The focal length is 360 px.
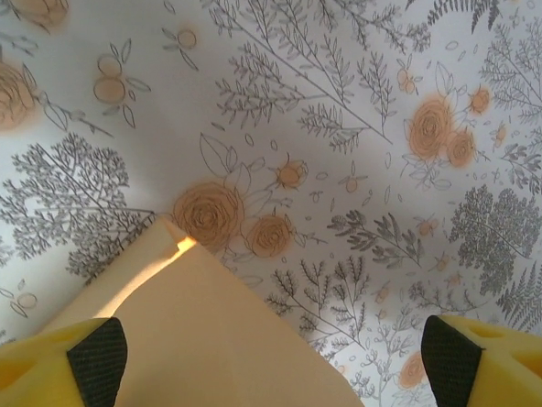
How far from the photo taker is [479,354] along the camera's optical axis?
0.07 m

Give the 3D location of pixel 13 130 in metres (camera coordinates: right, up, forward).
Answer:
(-0.104, 0.029, 0.141)

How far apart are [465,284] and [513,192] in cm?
9.7

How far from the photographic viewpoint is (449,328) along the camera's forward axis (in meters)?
0.08

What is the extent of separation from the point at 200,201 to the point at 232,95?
2.23 inches

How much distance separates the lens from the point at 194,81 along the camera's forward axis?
0.17 m

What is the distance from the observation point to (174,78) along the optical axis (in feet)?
0.54

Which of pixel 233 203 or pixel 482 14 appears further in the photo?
pixel 482 14

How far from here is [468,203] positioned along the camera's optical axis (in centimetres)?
30.2

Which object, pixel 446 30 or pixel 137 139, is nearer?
pixel 137 139

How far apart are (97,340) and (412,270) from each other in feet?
0.85

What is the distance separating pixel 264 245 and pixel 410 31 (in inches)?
6.42

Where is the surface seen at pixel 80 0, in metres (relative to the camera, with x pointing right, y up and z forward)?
(-0.077, 0.082, 0.141)

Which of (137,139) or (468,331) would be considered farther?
(137,139)

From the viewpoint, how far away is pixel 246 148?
0.19 metres

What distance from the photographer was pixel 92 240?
0.17 metres

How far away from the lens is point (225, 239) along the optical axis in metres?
0.20

